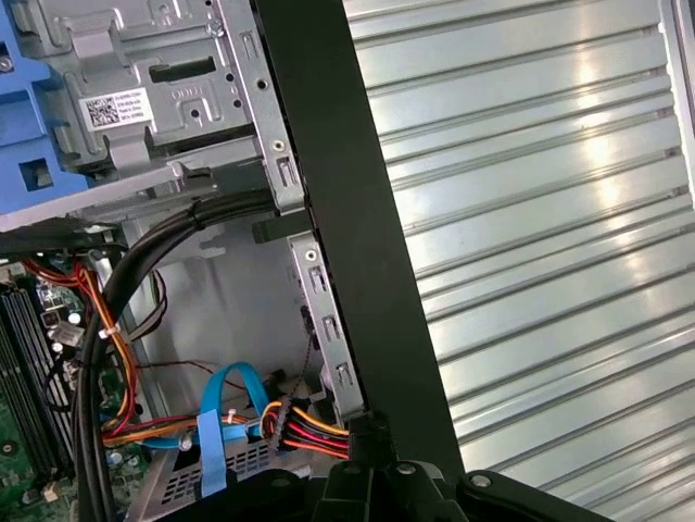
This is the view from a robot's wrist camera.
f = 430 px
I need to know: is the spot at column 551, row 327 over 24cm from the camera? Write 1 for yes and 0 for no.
1
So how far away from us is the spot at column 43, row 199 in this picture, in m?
0.158m or so.
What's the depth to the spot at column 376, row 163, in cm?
18.2cm or so.
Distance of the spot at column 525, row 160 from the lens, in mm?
390mm.
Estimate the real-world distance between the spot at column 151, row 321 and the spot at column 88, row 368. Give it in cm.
Roughly 4.3cm in a straight line.
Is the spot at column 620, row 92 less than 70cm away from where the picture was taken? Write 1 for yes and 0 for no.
1
